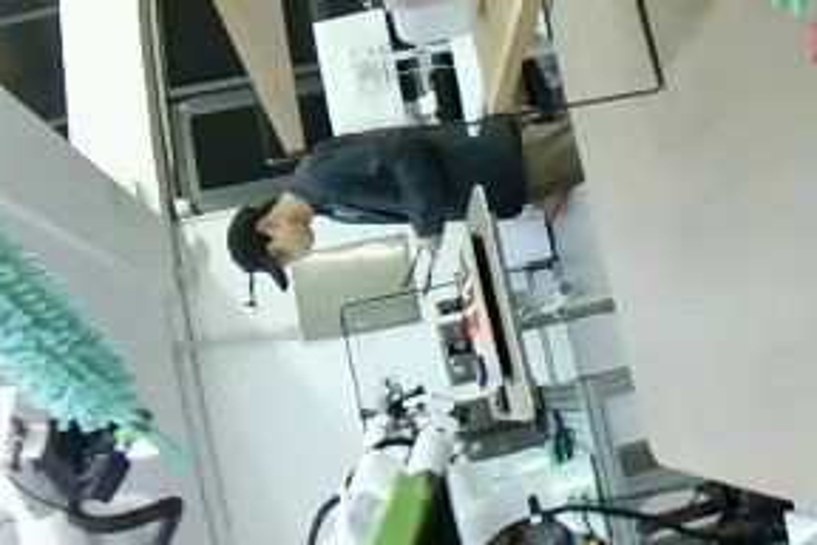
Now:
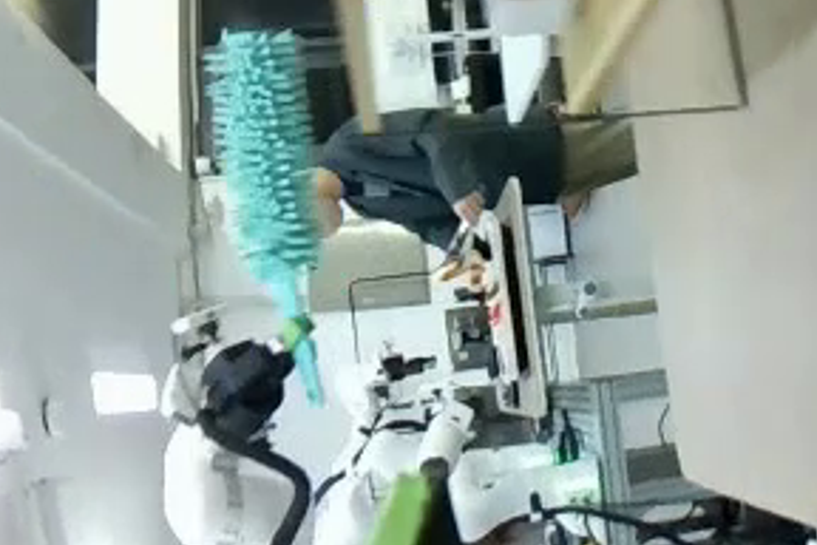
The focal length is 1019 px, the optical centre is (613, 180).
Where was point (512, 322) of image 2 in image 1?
[491, 330]
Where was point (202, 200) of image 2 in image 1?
[185, 241]
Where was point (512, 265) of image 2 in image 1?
[485, 274]
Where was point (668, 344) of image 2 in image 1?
[627, 336]
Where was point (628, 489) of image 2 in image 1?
[623, 483]
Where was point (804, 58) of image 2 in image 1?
[708, 34]
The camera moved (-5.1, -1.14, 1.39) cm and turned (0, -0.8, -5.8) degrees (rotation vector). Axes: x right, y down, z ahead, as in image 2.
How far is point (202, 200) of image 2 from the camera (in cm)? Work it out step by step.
Same point in image 1: (185, 241)
Lens distortion: too large to triangulate
Estimated depth ≈ 525.0 cm
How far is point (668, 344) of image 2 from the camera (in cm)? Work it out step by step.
Same point in image 1: (627, 336)
Lens distortion: small
With the camera's turn undone = (627, 336) rotated by (0, 0.8, 5.8) degrees = (625, 337)
Shift in x = 625 - 668 = -43 px
Pixels from centre = 625 - 613 = 12 px
Depth = (focal length · move right - pixels from centre · move ahead) / shift = (1019 · (-5.1) - 12 · 1.39) / (-43) = (-5196.9 - 16.68) / (-43) = -5213.58 / (-43) = 121.2 cm
